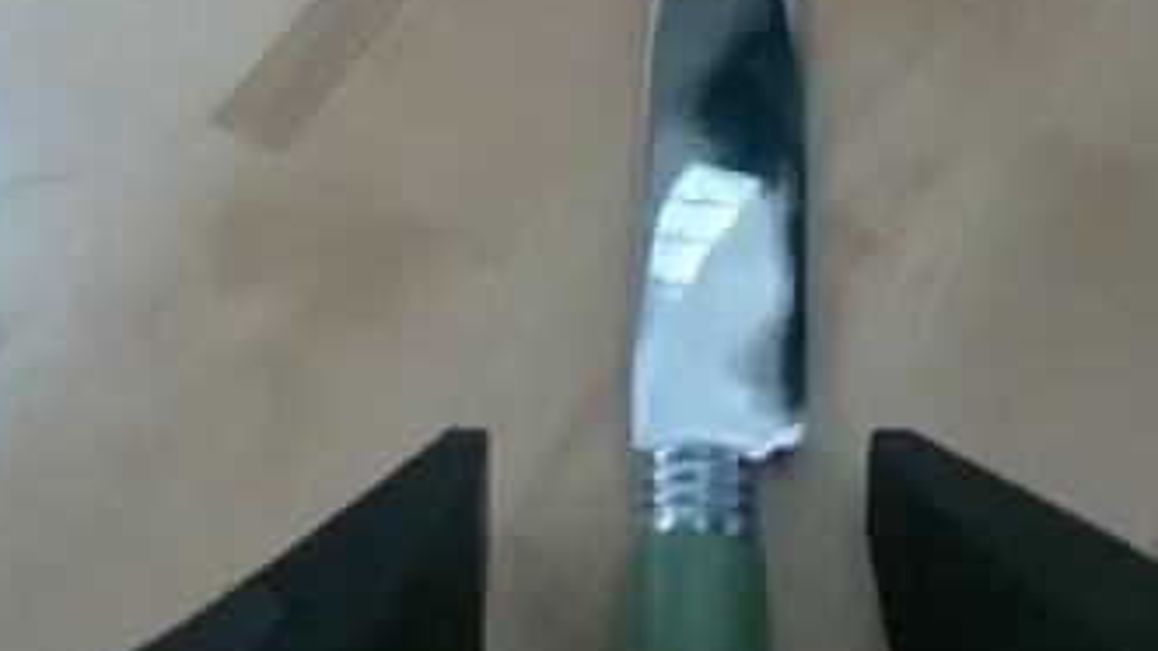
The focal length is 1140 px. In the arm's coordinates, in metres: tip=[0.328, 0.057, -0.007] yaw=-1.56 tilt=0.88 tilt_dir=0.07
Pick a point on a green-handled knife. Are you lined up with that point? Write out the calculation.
Green-handled knife: at (701, 341)
Spot straight below the gripper: (685, 478)
Gap right in the picture ≈ 0.002 m
Gap up in the picture ≈ 0.012 m
Picture right, in the arm's axes = (cos(yaw), sin(yaw)) = (cos(-1.56), sin(-1.56)) = (0.011, -1.000)
Picture up, in the arm's axes = (-sin(yaw), cos(yaw)) = (1.000, 0.011)
Move = gap right * picture right + gap up * picture up = 0.002 * (0.011, -1.000) + 0.012 * (1.000, 0.011) = (0.012, -0.002) m
Target = tip + move = (0.328, 0.057) + (0.012, -0.002) = (0.340, 0.055) m
Distance to move = sqrt(0.012^2 + (-0.002)^2) = 0.012 m
Lined up (within 0.02 m)? 0.012 < 0.02, so yes
